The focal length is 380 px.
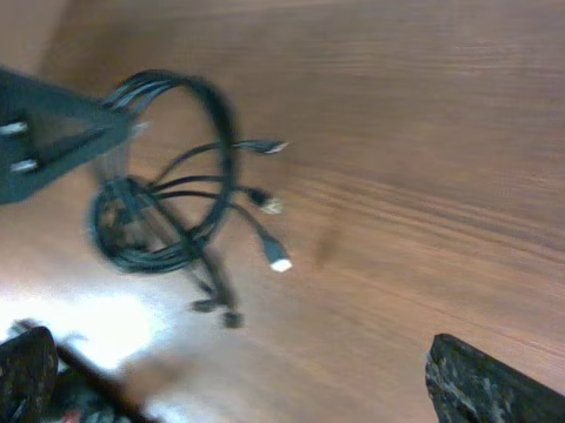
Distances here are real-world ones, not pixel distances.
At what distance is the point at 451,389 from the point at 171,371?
44.5 centimetres

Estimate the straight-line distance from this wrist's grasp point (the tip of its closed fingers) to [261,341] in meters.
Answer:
0.349

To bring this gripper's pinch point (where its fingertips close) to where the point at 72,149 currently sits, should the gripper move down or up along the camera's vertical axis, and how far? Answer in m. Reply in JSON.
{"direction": "up", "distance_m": 0.070}

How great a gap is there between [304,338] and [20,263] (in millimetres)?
575

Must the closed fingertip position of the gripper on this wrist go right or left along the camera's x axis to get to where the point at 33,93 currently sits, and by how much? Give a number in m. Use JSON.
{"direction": "left", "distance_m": 0.116}

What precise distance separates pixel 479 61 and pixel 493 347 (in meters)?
0.282

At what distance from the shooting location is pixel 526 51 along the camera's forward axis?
39.8 centimetres

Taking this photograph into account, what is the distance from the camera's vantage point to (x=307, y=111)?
0.489m

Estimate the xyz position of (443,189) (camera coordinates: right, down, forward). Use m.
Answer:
(0.157, -0.022, 0.393)

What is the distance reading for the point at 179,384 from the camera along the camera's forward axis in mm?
454

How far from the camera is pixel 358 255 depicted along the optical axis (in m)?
0.409

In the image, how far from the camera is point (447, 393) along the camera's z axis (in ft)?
0.296

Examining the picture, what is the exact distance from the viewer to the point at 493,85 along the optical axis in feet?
1.319

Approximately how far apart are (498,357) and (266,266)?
0.237 m

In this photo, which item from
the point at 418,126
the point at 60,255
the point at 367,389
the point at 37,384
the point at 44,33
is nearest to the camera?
the point at 37,384

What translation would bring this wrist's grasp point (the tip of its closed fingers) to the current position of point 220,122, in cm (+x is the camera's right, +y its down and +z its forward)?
(-2.5, -8.4, 11.7)

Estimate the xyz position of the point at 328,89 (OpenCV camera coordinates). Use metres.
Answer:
(0.057, -0.152, 0.484)

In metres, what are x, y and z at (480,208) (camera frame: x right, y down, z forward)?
(0.183, -0.003, 0.374)

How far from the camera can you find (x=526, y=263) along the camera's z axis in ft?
1.136

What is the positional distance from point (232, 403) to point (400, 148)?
0.335 m

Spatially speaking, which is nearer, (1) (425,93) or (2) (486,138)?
(2) (486,138)

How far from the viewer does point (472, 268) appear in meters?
0.362

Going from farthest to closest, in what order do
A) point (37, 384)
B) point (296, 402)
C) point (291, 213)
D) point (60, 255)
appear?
point (60, 255) > point (291, 213) > point (296, 402) > point (37, 384)

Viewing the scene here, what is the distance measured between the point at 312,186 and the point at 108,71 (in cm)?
51.8

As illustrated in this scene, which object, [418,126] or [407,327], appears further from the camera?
[418,126]

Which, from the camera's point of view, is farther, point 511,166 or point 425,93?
point 425,93

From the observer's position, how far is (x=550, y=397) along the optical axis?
0.067m
